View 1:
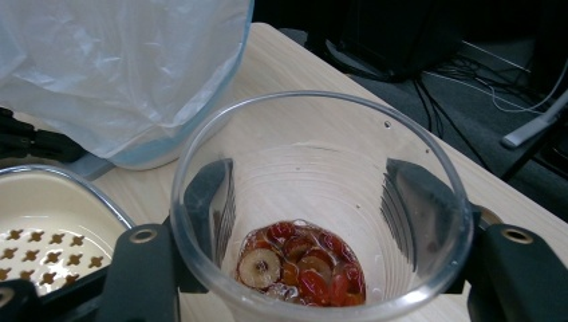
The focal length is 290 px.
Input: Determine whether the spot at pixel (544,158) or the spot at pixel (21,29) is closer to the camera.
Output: the spot at pixel (21,29)
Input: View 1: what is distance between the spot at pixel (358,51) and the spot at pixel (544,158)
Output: approx. 114.3 cm
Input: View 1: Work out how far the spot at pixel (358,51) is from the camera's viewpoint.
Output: approx. 173.0 cm
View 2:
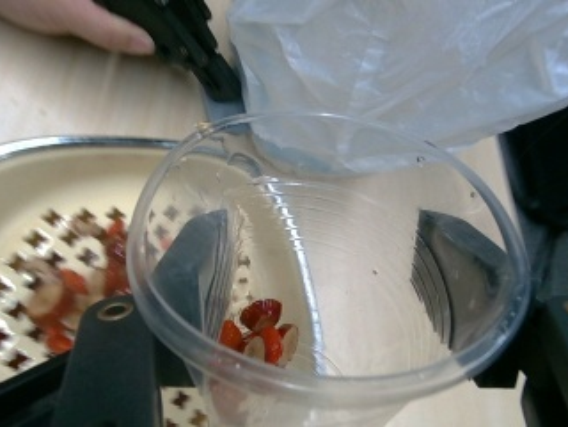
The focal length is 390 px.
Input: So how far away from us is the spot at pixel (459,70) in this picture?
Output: approx. 20.4 cm
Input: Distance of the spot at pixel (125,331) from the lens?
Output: approx. 6.4 cm
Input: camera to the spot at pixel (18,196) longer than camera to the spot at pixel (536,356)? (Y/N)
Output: Y
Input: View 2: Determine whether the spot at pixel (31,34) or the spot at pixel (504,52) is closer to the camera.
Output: the spot at pixel (504,52)
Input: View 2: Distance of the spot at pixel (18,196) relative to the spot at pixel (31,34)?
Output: approx. 21.3 cm
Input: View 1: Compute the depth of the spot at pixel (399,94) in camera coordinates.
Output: approx. 162.5 cm
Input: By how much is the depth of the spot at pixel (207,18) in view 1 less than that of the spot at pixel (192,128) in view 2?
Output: 10.6 cm
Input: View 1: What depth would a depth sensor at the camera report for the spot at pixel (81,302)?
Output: approx. 6.3 cm
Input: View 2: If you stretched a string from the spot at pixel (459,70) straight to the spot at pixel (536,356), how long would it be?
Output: approx. 17.5 cm
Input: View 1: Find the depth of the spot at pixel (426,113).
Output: approx. 152.7 cm
